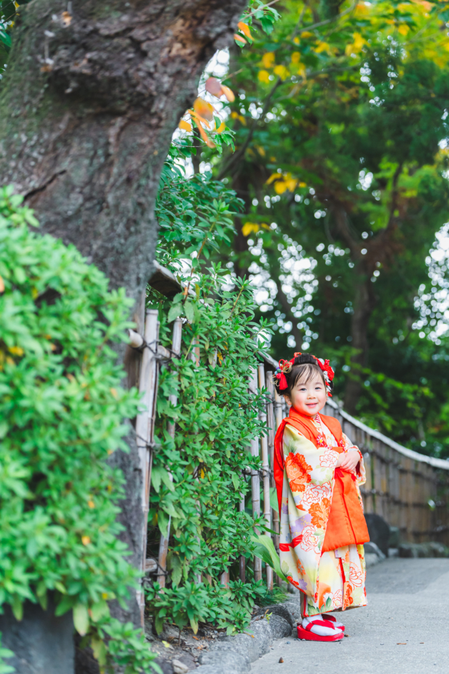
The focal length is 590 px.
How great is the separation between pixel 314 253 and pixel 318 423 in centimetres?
824

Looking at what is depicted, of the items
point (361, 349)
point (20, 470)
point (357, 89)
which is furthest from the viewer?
point (361, 349)

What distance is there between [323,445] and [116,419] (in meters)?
1.90

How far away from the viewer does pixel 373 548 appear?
6824mm

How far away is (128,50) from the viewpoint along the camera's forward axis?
1.82 metres

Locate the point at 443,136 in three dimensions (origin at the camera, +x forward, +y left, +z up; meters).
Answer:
(7.54, -2.77, 2.54)

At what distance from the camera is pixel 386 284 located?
35.4 feet

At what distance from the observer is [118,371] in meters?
1.69

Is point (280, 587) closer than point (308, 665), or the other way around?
point (308, 665)

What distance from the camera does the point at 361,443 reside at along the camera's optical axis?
7191 millimetres

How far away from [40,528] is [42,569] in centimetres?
12

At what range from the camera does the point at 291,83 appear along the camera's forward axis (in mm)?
8781

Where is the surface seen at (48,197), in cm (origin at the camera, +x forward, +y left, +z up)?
(184, 54, 43)

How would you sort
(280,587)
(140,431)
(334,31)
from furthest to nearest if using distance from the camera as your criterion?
(334,31) > (280,587) > (140,431)

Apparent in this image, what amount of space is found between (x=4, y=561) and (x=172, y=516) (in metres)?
1.05

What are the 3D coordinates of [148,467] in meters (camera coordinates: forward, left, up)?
(2.26, 0.29, -0.50)

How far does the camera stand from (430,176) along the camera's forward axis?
835 cm

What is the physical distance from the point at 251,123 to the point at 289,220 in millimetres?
2146

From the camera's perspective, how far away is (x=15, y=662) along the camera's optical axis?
1.61m

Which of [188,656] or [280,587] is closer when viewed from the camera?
[188,656]

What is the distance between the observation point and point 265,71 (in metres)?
8.38

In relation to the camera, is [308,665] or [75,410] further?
[308,665]

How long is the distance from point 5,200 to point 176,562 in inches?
61.8
